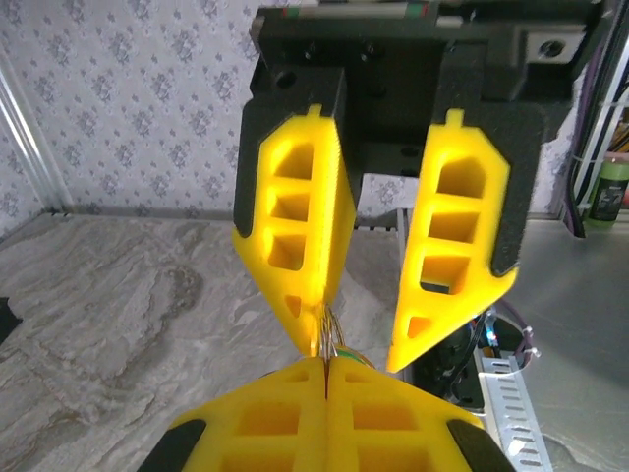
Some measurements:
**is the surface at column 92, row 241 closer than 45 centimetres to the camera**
No.

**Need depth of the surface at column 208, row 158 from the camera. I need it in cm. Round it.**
75 centimetres.

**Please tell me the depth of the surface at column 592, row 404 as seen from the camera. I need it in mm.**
391 millimetres.

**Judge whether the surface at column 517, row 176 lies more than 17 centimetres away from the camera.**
No.

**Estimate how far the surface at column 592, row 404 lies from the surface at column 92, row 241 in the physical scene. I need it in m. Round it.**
0.76 metres.

